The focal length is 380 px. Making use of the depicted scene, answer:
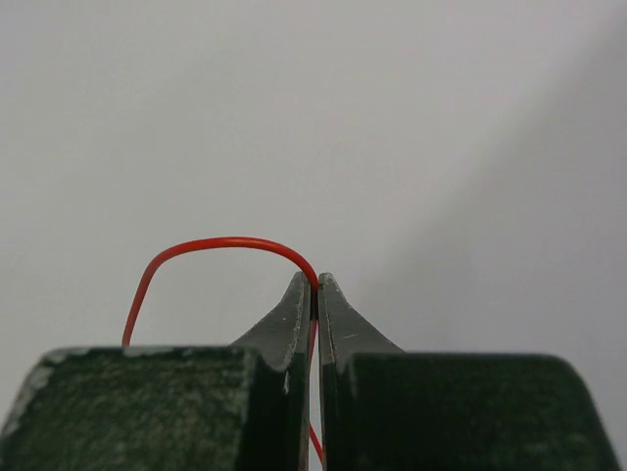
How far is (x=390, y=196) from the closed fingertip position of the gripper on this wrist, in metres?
0.171

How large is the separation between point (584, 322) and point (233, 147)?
1.081 ft

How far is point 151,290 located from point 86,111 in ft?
0.558

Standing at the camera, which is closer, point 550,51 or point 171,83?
point 550,51

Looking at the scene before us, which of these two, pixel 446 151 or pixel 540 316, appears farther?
pixel 540 316

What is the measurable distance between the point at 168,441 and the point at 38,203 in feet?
1.394

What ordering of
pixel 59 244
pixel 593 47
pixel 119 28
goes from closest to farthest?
pixel 593 47
pixel 119 28
pixel 59 244

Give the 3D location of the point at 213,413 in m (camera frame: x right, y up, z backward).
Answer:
(-0.009, -0.014, -0.031)

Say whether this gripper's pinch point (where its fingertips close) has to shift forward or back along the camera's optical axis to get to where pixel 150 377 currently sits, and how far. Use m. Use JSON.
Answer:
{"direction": "back", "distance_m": 0.116}

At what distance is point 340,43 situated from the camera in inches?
10.50

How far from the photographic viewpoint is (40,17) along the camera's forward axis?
298mm

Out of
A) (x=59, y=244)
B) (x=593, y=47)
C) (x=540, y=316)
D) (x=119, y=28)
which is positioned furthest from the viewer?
(x=59, y=244)

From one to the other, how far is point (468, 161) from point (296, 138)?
13.1cm

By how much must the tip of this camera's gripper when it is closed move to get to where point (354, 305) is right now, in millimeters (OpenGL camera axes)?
(34, -44, -197)

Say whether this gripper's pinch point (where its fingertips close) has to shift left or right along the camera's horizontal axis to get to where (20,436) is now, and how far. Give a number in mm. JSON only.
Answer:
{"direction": "left", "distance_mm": 23}

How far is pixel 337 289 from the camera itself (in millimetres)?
121

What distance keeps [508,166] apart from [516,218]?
0.043 metres

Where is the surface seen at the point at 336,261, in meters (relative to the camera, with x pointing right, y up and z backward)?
(0.016, -0.020, -0.332)

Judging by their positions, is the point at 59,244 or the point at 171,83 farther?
the point at 59,244

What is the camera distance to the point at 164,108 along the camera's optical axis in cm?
30.9

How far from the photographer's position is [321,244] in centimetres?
32.7

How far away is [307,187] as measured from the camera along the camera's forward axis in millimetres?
311

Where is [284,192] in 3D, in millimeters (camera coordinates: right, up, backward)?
(-27, 37, -316)

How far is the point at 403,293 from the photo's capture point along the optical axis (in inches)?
13.21

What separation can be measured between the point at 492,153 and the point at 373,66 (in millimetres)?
106

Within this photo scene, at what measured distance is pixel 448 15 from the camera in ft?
0.811

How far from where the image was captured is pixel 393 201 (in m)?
0.304
